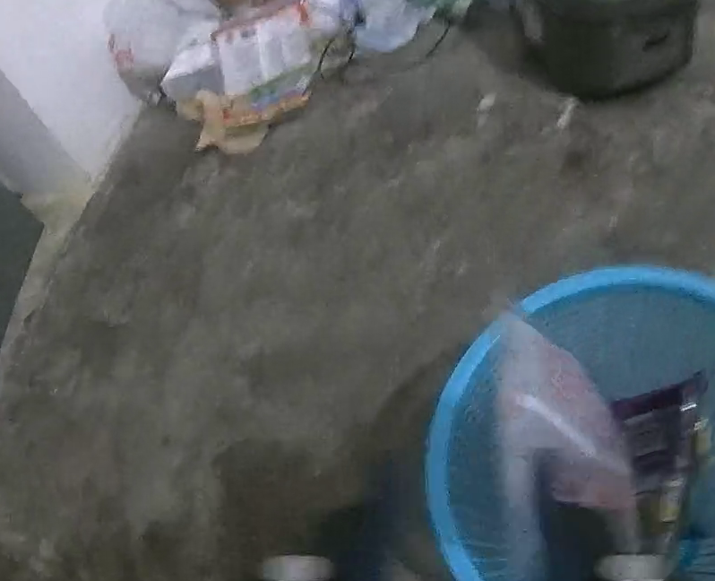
- distance from camera to the dark cooker seen at <604, 6>?
- The camera is 22.4 inches from the dark cooker seen at <604, 6>.
- Tell me the distance between the camera and point <615, 160>.
- Depth: 25.3 inches.
- i need the depth for point <350, 230>
- Approximately 28.6 inches.
